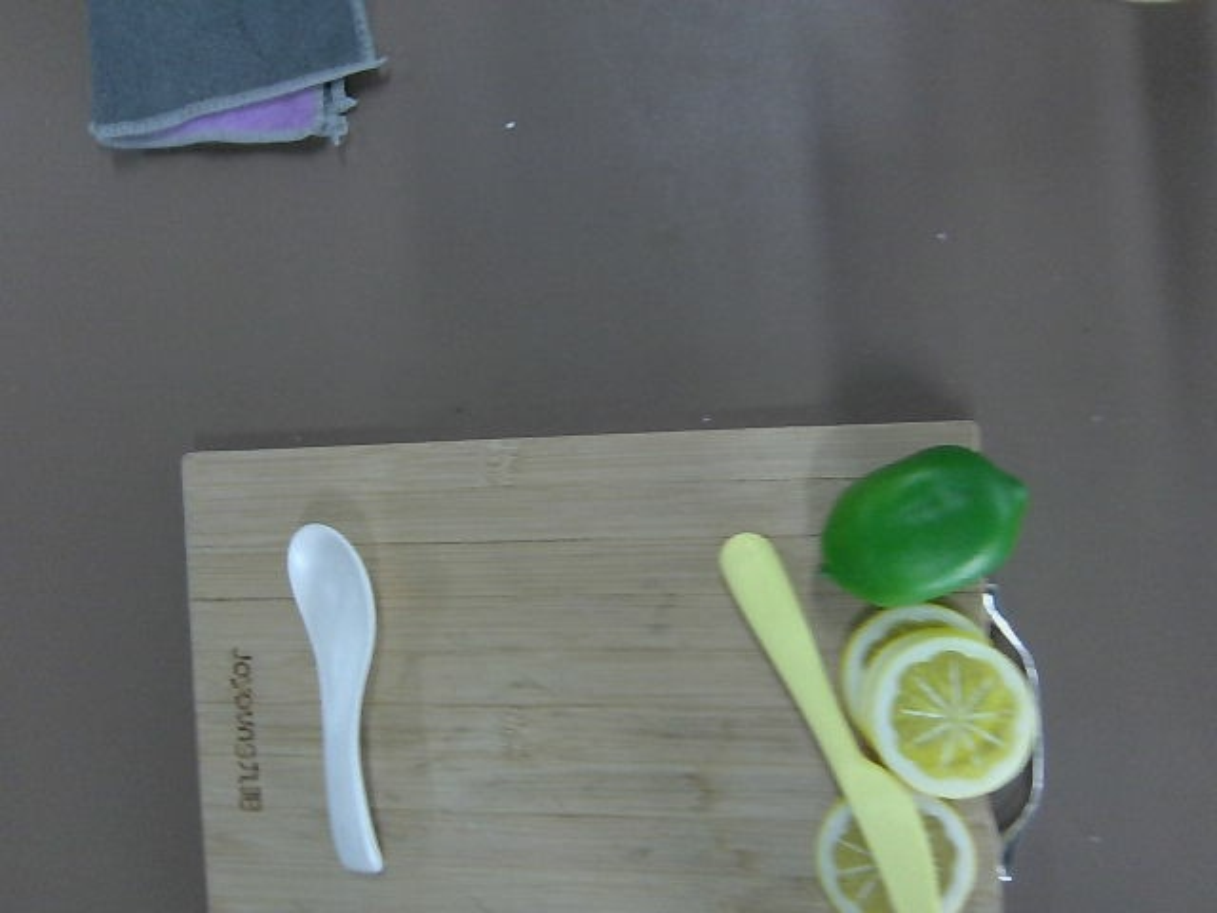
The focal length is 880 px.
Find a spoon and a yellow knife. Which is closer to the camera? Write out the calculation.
Spoon: pixel (331, 588), depth ≈ 36.3 cm
Yellow knife: pixel (881, 799), depth ≈ 32.9 cm
Compare the depths: 32.9 < 36.3
Closer to the camera: yellow knife
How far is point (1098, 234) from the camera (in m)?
0.338
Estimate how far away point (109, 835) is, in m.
0.405
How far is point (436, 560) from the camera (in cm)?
36.4
